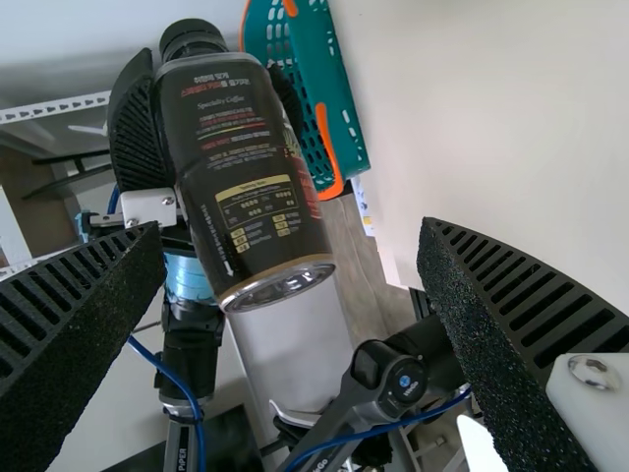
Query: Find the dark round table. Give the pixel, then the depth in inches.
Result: not found
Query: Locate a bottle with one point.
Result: (240, 172)
